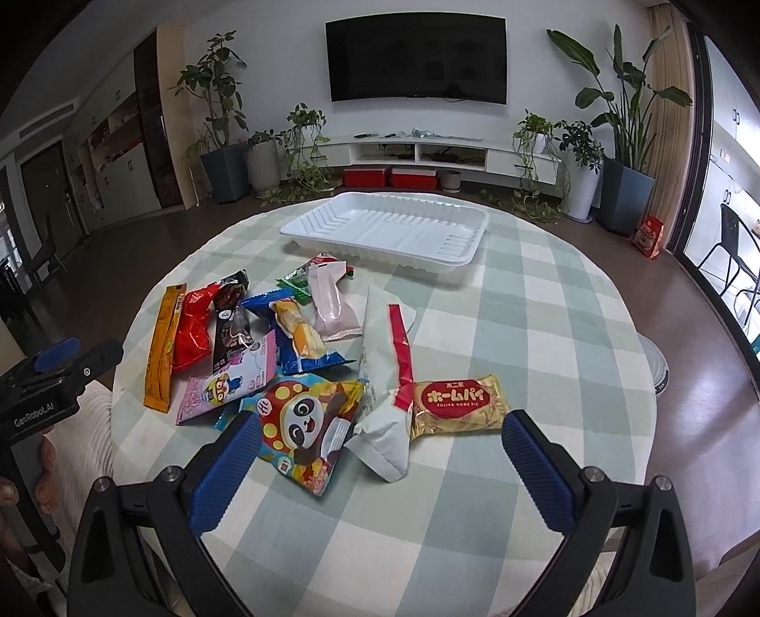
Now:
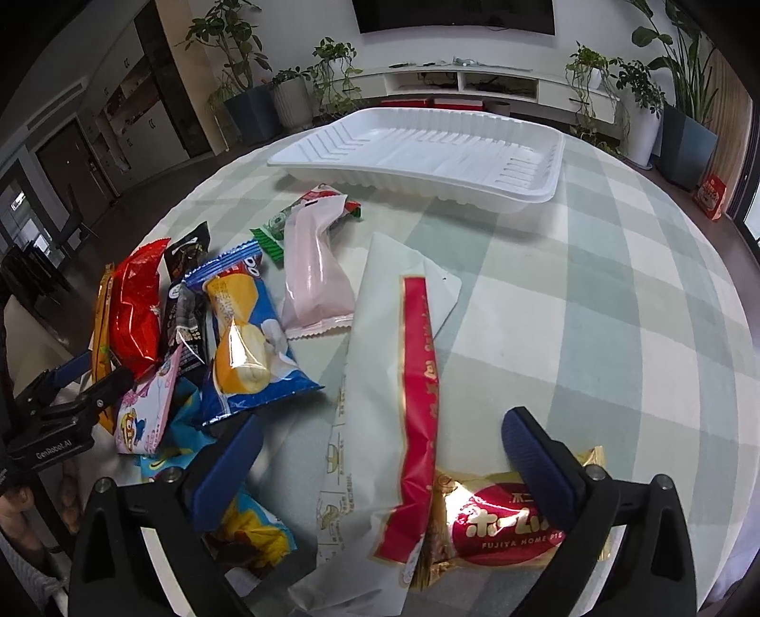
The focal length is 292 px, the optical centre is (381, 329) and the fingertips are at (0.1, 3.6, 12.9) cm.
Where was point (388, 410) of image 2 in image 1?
[389, 355]
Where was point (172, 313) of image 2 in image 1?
[224, 328]
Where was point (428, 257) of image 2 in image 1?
[398, 297]
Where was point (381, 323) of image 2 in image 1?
[380, 322]
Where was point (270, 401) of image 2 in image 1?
[325, 363]
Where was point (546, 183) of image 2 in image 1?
[467, 253]
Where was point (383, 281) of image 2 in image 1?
[378, 305]
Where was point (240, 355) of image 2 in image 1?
[309, 337]
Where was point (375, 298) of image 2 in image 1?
[375, 314]
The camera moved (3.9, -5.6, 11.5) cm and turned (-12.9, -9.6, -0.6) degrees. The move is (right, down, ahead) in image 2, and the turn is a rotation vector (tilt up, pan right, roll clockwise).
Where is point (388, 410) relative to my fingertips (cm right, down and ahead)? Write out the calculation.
In image 1: (389, 355)
Lens distortion: small
Corrected for the turn = (389, 355) rotated by (12.9, 9.6, 0.6) degrees = (439, 289)
Disparity in y = 289 - 410 = -121 px
Pixels from centre = 289 - 329 = -40 px
Depth = (focal length * move down - pixels from centre * move ahead) / disparity = (292 * (-5.6) - (-40) * 11.5) / (-121) = (-1635.2 - (-460)) / (-121) = -1175.2 / (-121) = 9.7 cm
Right of the camera = (x - centre x) * depth / focal length = (388 - 381) * 9.7 / 292 = 0.2 cm
Down from the camera = (y - centre y) * depth / focal length = (410 - 329) * 9.7 / 292 = 2.7 cm
From the fingertips = (right, down, depth) - fingertips = (0.2, 2.7, 9.7) - (0.1, 3.6, 12.9) = (0.1, -0.9, -3.2) cm
Would the fingertips close on that exact spot? maybe
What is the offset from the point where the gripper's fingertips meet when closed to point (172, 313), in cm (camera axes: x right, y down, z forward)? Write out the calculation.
In image 1: (224, 328)
Lens distortion: too large to triangulate
Depth by eye: about 17.1 cm
Right of the camera: about -15.2 cm
Down from the camera: about -1.1 cm
From the fingertips = (right, down, depth) - fingertips = (-15.2, -1.1, 17.1) - (0.1, 3.6, 12.9) = (-15.3, -4.7, 4.2) cm
Would the fingertips close on that exact spot? no
